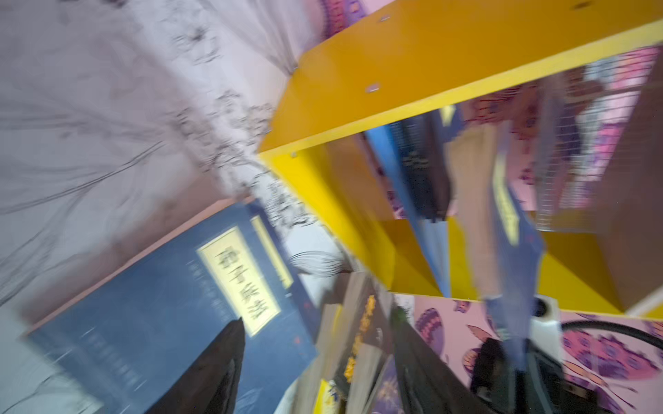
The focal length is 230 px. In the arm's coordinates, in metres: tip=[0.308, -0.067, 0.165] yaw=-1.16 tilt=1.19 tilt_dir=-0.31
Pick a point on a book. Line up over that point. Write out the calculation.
Book: at (127, 335)
Where the gripper would land: (156, 316)
Error right in the image ~ -0.013 m
Error up in the image ~ -0.009 m
Image right, in the arm's axes = (cos(yaw), sin(yaw)) = (cos(-1.16), sin(-1.16)) = (0.399, -0.917)
Image up, in the arm's axes = (-sin(yaw), cos(yaw)) = (0.917, 0.399)
Move = error right * image right + error up * image up = -0.013 * (0.399, -0.917) + (-0.009) * (0.917, 0.399) = (-0.013, 0.008) m
Target = tip + move = (0.308, -0.067) + (-0.013, 0.008) = (0.295, -0.059) m
Length of the move = sqrt((-0.013)**2 + 0.008**2) = 0.015 m
Already lined up (within 0.02 m)? 0.015 < 0.02, so yes
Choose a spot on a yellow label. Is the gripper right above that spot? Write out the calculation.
Yellow label: at (226, 256)
Where the gripper would land: (156, 316)
Error right in the image ~ 0.035 m
Error up in the image ~ 0.038 m
Image right, in the arm's axes = (cos(yaw), sin(yaw)) = (cos(-1.16), sin(-1.16)) = (0.399, -0.917)
Image up, in the arm's axes = (-sin(yaw), cos(yaw)) = (0.917, 0.399)
Move = error right * image right + error up * image up = 0.035 * (0.399, -0.917) + 0.038 * (0.917, 0.399) = (0.049, -0.017) m
Target = tip + move = (0.308, -0.067) + (0.049, -0.017) = (0.357, -0.084) m
Length of the move = sqrt(0.049**2 + (-0.017)**2) = 0.052 m
Lined up (within 0.02 m)? 0.052 >= 0.02, so no
